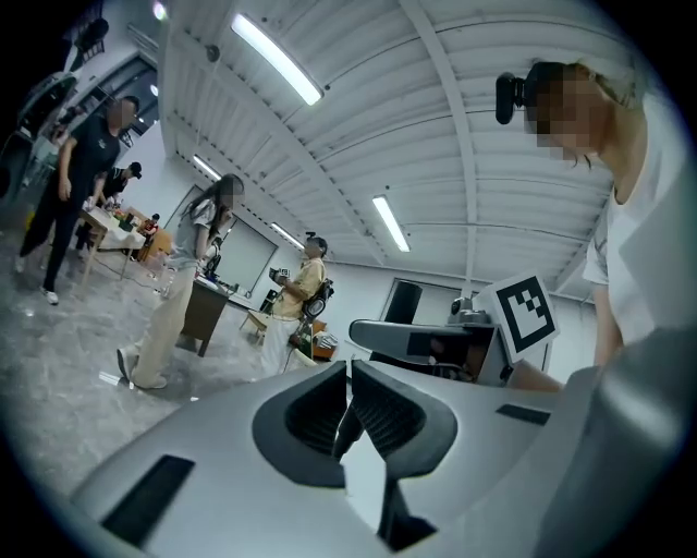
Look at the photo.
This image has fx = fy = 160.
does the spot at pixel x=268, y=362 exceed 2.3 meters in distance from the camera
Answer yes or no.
no
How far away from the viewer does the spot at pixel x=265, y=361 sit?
1.23 meters
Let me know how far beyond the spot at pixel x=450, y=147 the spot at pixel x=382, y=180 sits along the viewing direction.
0.80 meters
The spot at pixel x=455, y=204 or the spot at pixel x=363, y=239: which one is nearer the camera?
the spot at pixel x=455, y=204
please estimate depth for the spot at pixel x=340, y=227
3.67 meters
